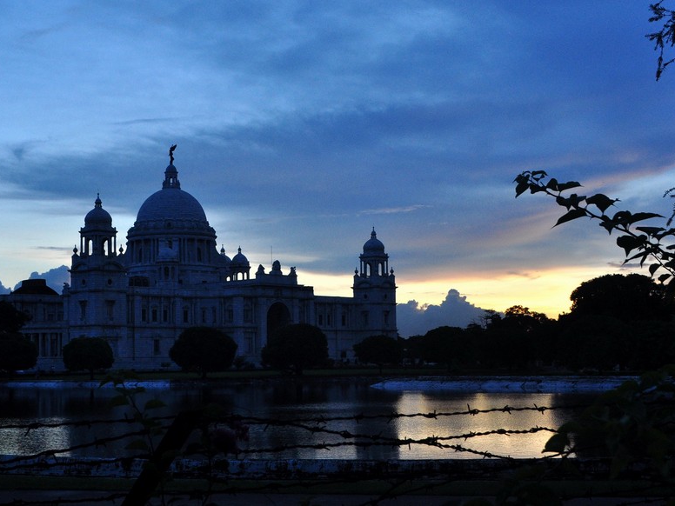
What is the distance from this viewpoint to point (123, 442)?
2831cm

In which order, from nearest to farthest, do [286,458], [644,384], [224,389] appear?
[644,384] → [286,458] → [224,389]

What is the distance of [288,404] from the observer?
1846 inches

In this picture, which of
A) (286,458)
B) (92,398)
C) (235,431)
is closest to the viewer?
(235,431)

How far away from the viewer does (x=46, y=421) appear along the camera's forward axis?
121 feet

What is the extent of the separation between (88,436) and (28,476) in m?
13.0

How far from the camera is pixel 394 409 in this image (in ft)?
139

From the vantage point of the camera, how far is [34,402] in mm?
50128

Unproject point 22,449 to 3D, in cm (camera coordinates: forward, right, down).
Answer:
(2743, -826, 514)

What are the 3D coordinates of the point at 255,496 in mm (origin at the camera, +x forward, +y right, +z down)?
(15131, -1178, 3484)

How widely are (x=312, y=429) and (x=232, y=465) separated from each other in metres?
13.5

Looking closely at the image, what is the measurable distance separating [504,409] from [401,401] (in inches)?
1777

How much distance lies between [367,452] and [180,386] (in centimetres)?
4352

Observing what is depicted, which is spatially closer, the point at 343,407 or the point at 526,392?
the point at 343,407

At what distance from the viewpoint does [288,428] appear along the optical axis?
3406 cm

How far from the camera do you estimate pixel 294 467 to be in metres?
17.4

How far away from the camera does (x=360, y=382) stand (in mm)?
72982

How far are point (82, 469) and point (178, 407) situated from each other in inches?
1103

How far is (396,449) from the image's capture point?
87.6 ft

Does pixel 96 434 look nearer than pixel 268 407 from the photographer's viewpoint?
Yes

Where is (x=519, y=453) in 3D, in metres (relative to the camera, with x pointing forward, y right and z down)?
(24.03, 4.10, 4.52)

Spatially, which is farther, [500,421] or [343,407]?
[343,407]

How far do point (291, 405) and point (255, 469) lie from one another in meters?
28.5
